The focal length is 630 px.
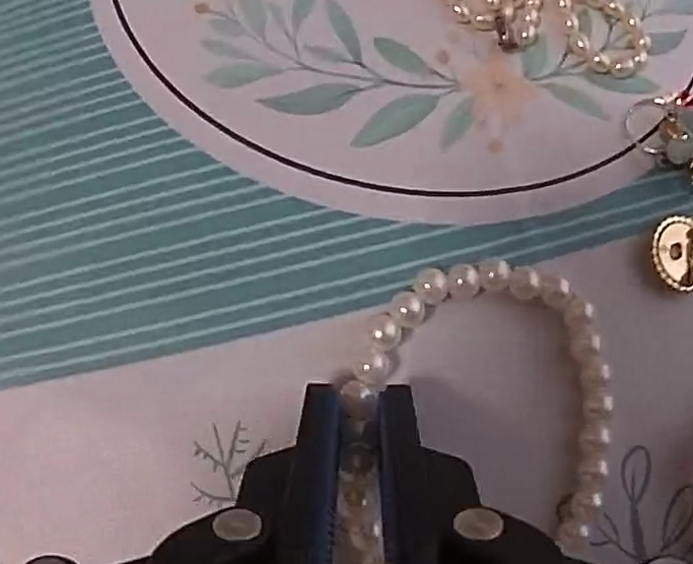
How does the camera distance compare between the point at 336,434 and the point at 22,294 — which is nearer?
the point at 336,434

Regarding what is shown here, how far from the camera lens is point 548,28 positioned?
15.4 centimetres

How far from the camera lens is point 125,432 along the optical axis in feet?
0.431

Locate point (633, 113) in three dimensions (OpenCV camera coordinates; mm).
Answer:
(77, -44, 150)

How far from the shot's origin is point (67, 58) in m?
0.148

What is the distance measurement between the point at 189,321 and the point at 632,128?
0.401 ft

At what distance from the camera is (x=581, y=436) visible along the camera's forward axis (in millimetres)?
134

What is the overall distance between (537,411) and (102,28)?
0.147m

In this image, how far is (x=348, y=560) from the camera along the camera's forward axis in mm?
128

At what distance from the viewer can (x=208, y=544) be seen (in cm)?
7.7

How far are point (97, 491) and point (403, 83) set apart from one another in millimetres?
122

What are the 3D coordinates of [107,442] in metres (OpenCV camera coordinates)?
(-0.054, 0.037, 0.131)

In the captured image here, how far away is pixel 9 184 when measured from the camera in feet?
0.464

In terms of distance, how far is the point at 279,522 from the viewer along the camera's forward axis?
84 mm

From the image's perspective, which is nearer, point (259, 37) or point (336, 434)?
point (336, 434)

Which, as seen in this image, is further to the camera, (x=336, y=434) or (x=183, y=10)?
(x=183, y=10)

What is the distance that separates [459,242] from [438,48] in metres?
0.052

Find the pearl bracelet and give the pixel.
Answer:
(583,350)
